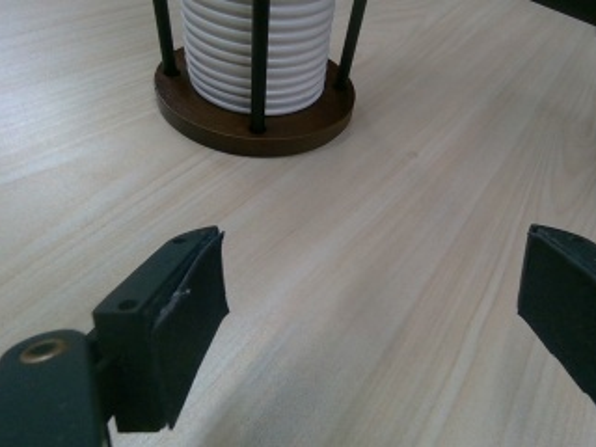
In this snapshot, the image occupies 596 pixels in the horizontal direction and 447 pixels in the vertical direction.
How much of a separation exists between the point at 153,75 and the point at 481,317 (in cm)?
21.2

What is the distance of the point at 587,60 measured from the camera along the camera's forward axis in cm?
35.6

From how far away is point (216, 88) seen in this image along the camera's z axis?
19.8cm

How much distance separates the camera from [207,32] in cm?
18.0

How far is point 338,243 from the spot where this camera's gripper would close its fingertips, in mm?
58

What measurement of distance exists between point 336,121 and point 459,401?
140 mm

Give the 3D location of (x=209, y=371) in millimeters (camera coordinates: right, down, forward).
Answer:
(-27, 47, 130)

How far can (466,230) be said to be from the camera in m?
0.185

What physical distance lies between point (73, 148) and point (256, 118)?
0.268ft

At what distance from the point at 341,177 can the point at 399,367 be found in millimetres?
96

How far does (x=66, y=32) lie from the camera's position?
0.834 ft

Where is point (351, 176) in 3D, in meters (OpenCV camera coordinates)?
(0.027, -0.024, 0.200)

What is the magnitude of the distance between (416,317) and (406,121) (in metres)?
0.133

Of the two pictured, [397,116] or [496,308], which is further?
[397,116]

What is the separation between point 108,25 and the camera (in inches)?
10.53

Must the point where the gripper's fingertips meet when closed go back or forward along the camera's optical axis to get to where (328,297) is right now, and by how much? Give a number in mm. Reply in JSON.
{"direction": "forward", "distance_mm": 40}

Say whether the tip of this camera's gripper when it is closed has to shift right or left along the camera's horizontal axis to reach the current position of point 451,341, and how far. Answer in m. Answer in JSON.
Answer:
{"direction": "right", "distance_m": 0.037}

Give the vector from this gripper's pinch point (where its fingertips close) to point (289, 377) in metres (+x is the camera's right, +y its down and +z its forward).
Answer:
(-0.022, 0.042, 0.019)

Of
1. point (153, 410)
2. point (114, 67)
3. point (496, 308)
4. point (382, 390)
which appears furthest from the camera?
point (114, 67)

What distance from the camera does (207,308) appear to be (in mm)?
86

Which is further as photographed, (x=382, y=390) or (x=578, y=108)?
(x=578, y=108)

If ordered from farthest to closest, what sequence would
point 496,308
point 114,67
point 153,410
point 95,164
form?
point 114,67 > point 95,164 > point 496,308 > point 153,410

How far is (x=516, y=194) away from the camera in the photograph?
20.8cm

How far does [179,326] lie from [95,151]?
0.144 meters

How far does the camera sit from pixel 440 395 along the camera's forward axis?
0.132 metres

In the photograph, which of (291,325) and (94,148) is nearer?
(291,325)

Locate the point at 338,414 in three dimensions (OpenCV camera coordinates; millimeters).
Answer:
(13, 60, 125)
